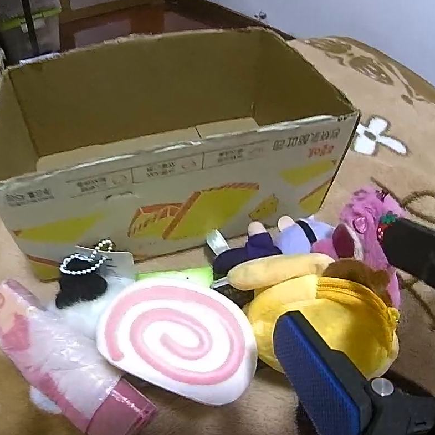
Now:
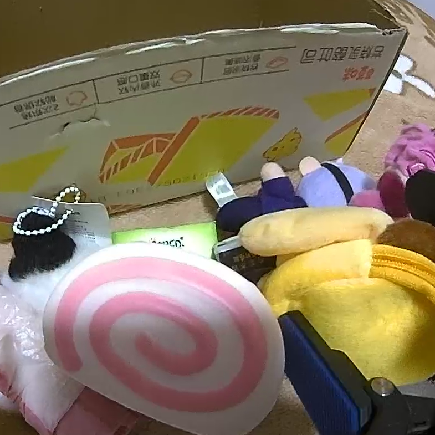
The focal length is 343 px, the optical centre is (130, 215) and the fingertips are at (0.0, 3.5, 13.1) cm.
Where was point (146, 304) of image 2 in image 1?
[168, 315]
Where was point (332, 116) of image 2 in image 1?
[303, 183]
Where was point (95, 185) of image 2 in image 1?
[123, 239]
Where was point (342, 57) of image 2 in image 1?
[305, 141]
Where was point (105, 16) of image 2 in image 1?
[127, 98]
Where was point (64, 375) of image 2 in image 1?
[104, 372]
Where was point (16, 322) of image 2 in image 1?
[64, 337]
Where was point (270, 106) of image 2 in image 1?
[252, 181]
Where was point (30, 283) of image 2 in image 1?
[73, 309]
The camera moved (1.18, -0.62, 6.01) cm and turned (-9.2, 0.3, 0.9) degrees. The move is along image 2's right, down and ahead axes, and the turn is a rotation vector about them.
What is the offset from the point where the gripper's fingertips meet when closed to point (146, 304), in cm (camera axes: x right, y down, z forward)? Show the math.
In image 1: (168, 315)
Lens distortion: small
Corrected for the turn = (168, 315) rotated by (9.2, -0.3, -0.9) degrees = (166, 257)
Disparity in y = 257 - 304 = -47 px
Pixels from centre = 257 - 215 = 42 px
Depth = (focal length * move down - pixels from centre * move ahead) / disparity = (343 * (-0.62) - 42 * 6.01) / (-47) = (-212.66 - 252.42) / (-47) = -465.08 / (-47) = 9.9 cm
Right of the camera = (x - centre x) * depth / focal length = (146 - 130) * 9.9 / 343 = 0.5 cm
Down from the camera = (y - centre y) * depth / focal length = (304 - 215) * 9.9 / 343 = 2.6 cm
Offset = (right, down, depth) - fingertips = (0.5, 2.6, 9.9) - (0.0, 3.5, 13.1) = (0.5, -0.9, -3.2) cm
Between the fingers? maybe
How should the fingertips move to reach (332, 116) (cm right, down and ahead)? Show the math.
In image 1: (303, 183)
Lens distortion: too large to triangulate
Estimated depth ~ 16.0 cm
Right of the camera ~ 11.2 cm
Down from the camera ~ -5.5 cm
Offset = (right, down, depth) - fingertips = (11.2, -5.5, 16.0) - (0.0, 3.5, 13.1) = (11.2, -9.0, 2.9) cm
Between the fingers? no
